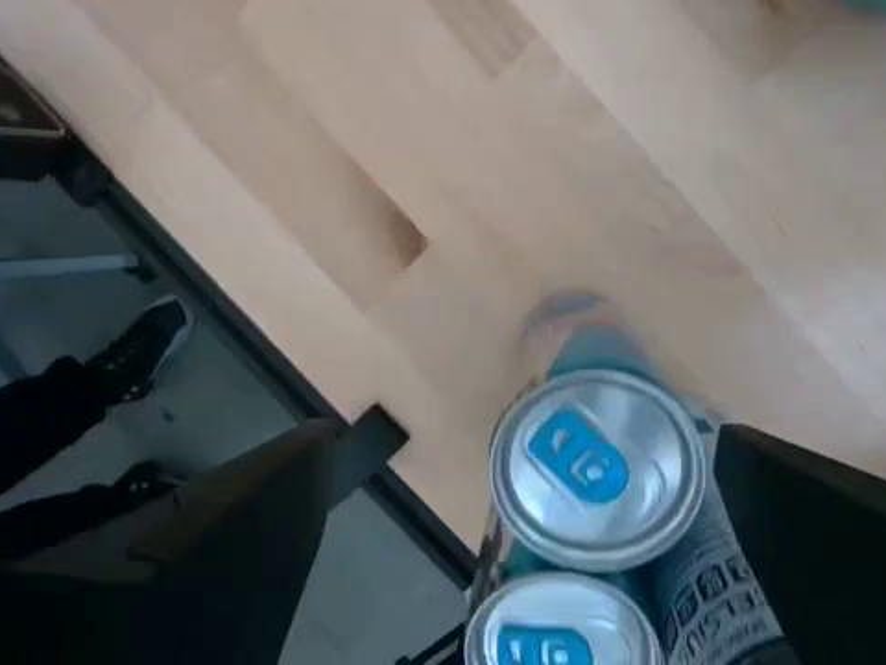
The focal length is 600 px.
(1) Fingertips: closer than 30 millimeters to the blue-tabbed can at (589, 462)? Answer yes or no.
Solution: no
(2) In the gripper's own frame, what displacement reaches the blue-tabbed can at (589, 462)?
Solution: right: 18 millimeters, down: 23 millimeters and forward: 28 millimeters
